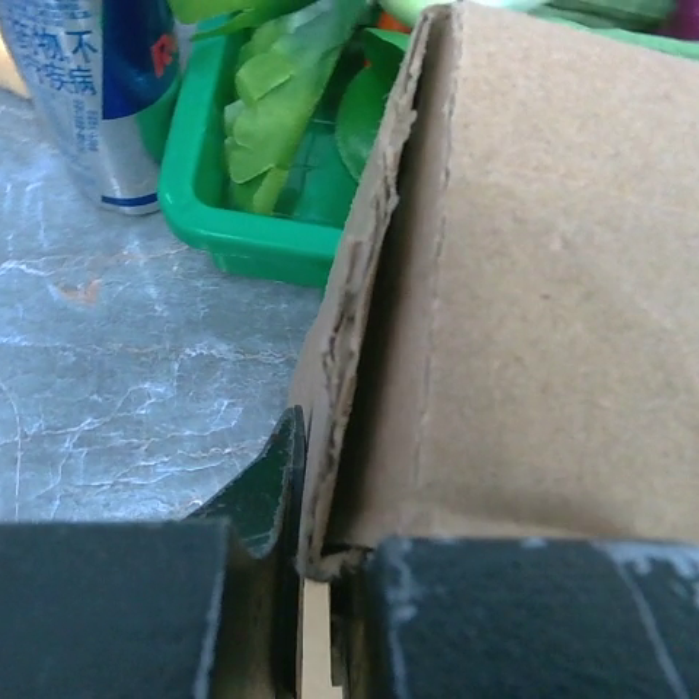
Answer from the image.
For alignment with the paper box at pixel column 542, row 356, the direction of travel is right.
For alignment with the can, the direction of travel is left.
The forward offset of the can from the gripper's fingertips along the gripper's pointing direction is 8.7cm.
